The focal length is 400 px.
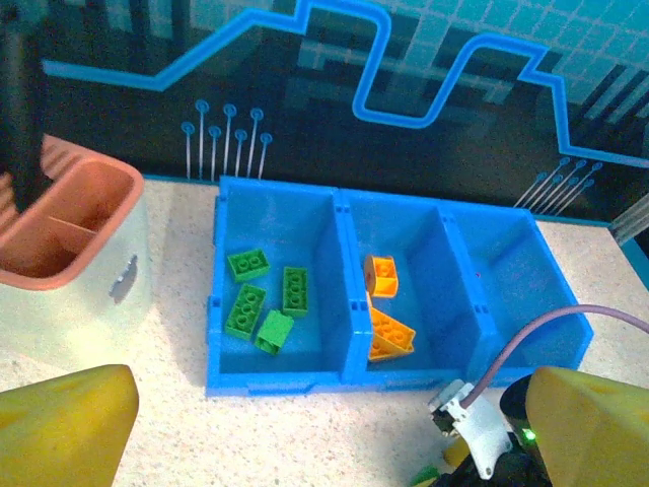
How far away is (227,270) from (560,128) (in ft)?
1.848

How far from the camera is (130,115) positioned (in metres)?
0.533

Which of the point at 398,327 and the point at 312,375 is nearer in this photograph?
the point at 312,375

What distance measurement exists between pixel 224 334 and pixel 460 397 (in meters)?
0.275

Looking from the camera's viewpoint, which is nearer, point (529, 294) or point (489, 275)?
point (529, 294)

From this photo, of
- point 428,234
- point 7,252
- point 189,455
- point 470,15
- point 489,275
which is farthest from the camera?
point 489,275

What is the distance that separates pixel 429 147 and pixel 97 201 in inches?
18.94

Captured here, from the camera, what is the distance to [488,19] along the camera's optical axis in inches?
18.82

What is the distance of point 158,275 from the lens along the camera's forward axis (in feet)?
1.660

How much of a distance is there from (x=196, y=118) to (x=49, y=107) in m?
0.185

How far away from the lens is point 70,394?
0.075m

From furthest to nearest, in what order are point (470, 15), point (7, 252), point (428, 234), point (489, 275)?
point (489, 275) > point (428, 234) > point (470, 15) > point (7, 252)

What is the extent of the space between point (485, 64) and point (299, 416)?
507 mm

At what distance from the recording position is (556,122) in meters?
0.618

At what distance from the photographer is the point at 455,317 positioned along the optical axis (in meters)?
0.490

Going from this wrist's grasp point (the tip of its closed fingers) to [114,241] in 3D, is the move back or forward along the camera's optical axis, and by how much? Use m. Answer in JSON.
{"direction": "forward", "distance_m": 0.216}

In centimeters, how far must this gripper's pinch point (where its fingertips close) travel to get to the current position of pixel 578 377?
5.3

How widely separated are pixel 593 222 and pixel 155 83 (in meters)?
0.875

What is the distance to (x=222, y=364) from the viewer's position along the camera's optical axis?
458 mm

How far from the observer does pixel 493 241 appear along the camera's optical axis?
628 millimetres

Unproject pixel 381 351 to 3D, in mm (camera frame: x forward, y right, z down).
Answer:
(498, 73, 137)

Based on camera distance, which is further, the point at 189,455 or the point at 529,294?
the point at 529,294

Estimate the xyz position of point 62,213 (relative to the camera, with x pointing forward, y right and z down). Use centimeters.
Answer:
(32.1, -21.5, -2.4)

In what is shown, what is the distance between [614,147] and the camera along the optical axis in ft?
2.204

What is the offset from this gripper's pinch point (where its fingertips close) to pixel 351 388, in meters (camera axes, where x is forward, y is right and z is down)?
(0.348, 0.029, 0.128)

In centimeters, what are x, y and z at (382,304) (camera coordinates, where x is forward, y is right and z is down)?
(56.2, 8.3, 8.8)

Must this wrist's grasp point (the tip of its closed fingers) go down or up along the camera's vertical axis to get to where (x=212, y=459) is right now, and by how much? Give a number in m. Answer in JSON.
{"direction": "down", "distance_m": 0.187}
